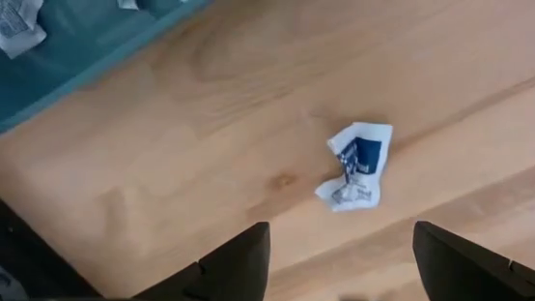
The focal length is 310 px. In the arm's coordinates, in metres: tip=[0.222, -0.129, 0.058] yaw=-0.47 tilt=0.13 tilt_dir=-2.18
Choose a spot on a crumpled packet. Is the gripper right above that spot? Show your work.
Crumpled packet: at (355, 178)
Where the gripper would land: (333, 159)
Gap right in the picture ≈ 0.012 m
Gap up in the picture ≈ -0.010 m
Picture right, in the arm's axes = (cos(yaw), sin(yaw)) = (cos(-0.47), sin(-0.47)) = (0.892, -0.453)
Picture up, in the arm's axes = (-sin(yaw), cos(yaw)) = (0.453, 0.892)
Move = gap right × picture right + gap up × picture up = 0.012 × (0.892, -0.453) + (-0.010) × (0.453, 0.892) = (0.006, -0.014) m
Goal = tip + move = (0.222, -0.129) + (0.006, -0.014) = (0.228, -0.143) m
Distance to move = √(0.006² + (-0.014)²) = 0.015 m
Lined up (within 0.02 m)? 0.015 < 0.02, so yes
